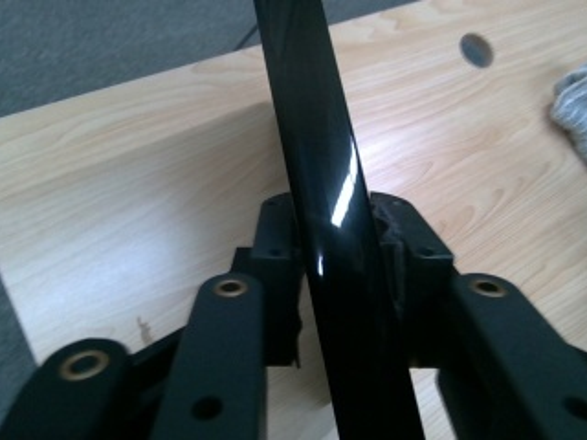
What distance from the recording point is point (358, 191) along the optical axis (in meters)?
0.088

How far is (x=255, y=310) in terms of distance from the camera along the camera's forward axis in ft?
0.222

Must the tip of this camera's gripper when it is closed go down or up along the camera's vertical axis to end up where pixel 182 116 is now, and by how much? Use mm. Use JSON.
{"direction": "up", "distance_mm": 97}

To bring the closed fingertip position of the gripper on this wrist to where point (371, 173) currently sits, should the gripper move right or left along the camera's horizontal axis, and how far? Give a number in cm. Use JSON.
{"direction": "right", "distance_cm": 6.9}

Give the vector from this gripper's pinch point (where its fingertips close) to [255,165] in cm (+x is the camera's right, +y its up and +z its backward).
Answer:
(-4.5, 5.3, -26.2)

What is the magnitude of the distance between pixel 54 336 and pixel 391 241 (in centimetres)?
30.3

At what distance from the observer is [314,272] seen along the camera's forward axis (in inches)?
3.33

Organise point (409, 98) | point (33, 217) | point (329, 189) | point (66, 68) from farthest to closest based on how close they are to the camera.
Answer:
point (66, 68) > point (409, 98) > point (33, 217) > point (329, 189)

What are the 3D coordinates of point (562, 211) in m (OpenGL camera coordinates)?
(0.314, 0.010, -0.462)

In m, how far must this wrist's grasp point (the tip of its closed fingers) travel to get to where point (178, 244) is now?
0.250

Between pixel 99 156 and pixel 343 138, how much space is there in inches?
12.01

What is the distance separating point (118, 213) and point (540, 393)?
1.091 feet

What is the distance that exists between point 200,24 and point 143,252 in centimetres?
99.4

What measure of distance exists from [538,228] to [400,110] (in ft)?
0.671

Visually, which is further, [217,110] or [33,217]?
[217,110]

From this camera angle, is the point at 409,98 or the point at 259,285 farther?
the point at 409,98

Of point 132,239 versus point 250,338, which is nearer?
point 250,338

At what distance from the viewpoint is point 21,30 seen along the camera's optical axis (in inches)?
38.88

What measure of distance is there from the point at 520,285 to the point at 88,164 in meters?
0.437

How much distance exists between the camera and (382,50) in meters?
0.450

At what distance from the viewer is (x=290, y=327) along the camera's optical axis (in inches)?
3.23

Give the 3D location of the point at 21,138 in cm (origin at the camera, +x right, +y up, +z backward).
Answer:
(-22.4, 6.7, -32.4)

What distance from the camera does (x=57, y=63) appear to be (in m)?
0.993

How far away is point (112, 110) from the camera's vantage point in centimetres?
35.0

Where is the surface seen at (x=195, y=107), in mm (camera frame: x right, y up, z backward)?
(-92, 105, -372)

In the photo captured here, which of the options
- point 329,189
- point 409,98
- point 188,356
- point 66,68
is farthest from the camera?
point 66,68

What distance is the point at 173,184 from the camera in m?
0.348
